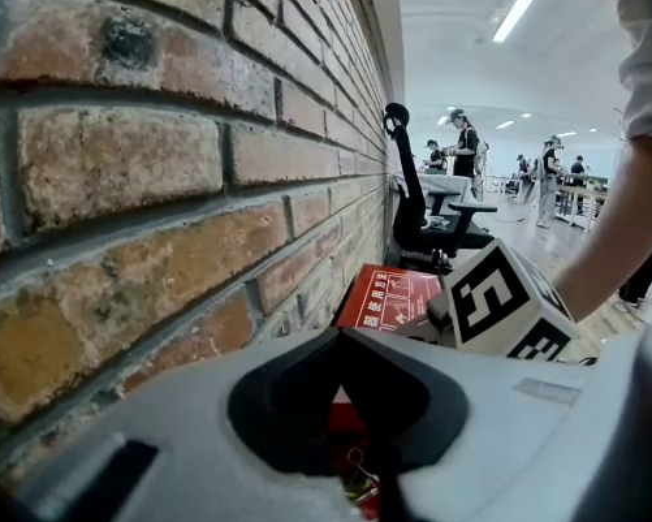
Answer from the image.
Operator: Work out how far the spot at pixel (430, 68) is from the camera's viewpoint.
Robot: about 211.9 centimetres
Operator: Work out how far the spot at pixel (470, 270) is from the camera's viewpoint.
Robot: about 13.0 centimetres
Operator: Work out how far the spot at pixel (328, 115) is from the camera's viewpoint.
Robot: about 25.9 centimetres
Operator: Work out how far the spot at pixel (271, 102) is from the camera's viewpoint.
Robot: about 14.2 centimetres
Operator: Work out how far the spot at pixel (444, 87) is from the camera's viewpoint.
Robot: about 234.8 centimetres
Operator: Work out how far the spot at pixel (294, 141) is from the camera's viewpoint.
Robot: about 18.9 centimetres
